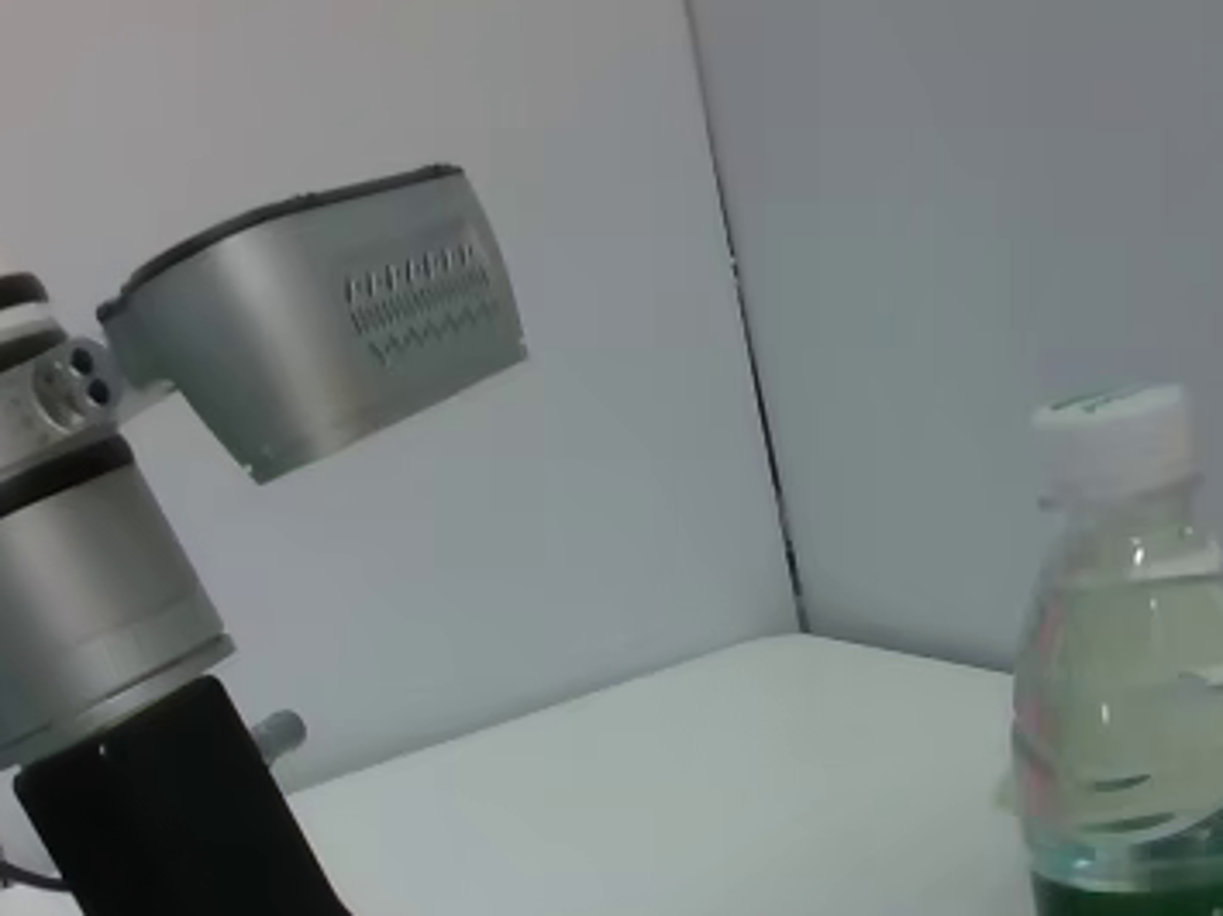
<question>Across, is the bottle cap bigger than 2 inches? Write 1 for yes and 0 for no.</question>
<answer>0</answer>
